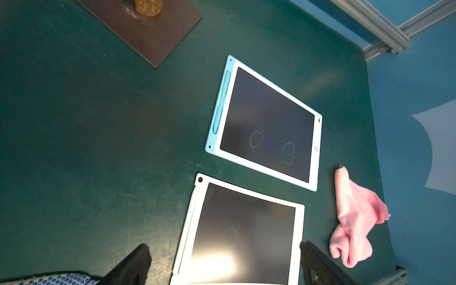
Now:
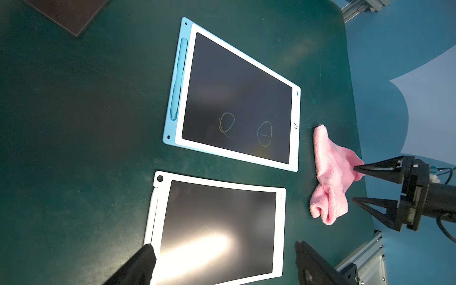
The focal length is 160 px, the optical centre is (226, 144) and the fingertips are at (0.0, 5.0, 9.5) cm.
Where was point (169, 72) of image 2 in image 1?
[214, 96]
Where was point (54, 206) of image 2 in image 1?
[124, 189]
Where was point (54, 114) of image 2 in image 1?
[134, 121]
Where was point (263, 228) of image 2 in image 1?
[281, 239]
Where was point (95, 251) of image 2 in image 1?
[146, 231]
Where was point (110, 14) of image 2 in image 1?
[178, 52]
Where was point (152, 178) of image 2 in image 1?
[194, 178]
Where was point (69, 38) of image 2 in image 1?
[151, 69]
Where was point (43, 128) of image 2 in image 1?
[126, 130]
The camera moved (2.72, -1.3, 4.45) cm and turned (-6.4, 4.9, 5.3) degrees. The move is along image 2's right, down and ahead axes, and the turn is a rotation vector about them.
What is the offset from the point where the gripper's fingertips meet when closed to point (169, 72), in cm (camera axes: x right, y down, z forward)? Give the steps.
In image 1: (214, 96)
Lens distortion: small
Without the rotation = (214, 96) rotated by (6.4, -4.9, -5.3) degrees = (194, 77)
Shift in x = 194 - 169 = 25 px
Pixels from centre = 194 - 226 = -32 px
Depth = (focal length * move right - pixels from centre * move ahead) / shift = (160 * 2.72 - (-32) * 4.45) / 25 = (435.2 - (-142.4)) / 25 = 577.6 / 25 = 23.1 cm
Right of the camera ≈ -8.2 cm
Down from the camera ≈ -9.8 cm
Offset = (right, down, depth) - fingertips = (-8.2, -9.8, 23.1) - (0.0, 5.0, 9.5) = (-8.2, -14.8, 13.6) cm
Between the fingers? no
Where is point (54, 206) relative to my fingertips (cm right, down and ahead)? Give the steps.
In image 1: (124, 189)
Lens distortion: small
Without the rotation = (124, 189) rotated by (6.4, -4.9, -5.3) degrees = (111, 182)
Shift in x = 111 - 54 = 57 px
Pixels from centre = 111 - 226 = -115 px
Depth = (focal length * move right - pixels from centre * move ahead) / shift = (160 * 2.72 - (-115) * 4.45) / 57 = (435.2 - (-511.75)) / 57 = 946.95 / 57 = 16.6 cm
Right of the camera ≈ -18.0 cm
Down from the camera ≈ 6.0 cm
Offset = (right, down, depth) - fingertips = (-18.0, 6.0, 16.6) - (0.0, 5.0, 9.5) = (-18.0, 1.0, 7.1) cm
Between the fingers? no
